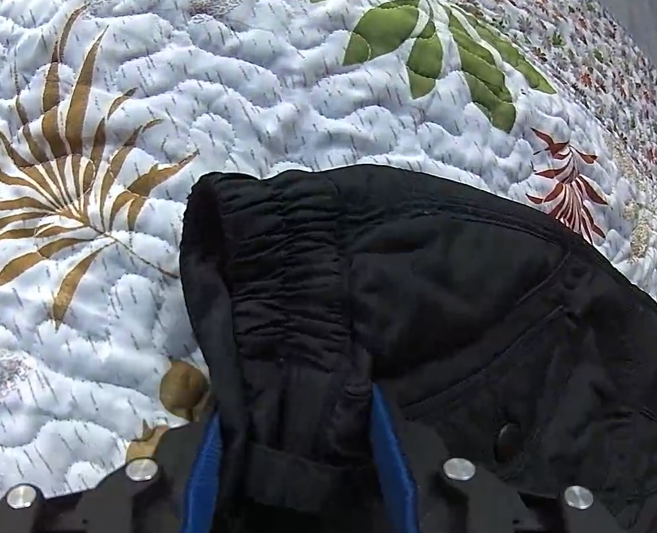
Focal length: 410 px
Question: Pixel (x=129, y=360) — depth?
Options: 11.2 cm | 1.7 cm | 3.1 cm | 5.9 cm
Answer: 11.2 cm

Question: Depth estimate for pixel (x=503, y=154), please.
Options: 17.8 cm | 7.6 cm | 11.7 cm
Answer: 17.8 cm

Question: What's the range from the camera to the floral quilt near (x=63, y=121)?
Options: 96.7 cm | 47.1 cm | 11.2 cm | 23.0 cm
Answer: 11.2 cm

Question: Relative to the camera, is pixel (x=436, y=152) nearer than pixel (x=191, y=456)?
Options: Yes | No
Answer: No

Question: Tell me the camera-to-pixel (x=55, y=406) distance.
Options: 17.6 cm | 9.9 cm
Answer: 9.9 cm

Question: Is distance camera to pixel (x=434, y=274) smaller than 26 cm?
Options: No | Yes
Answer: Yes

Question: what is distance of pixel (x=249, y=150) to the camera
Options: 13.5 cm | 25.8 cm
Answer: 13.5 cm

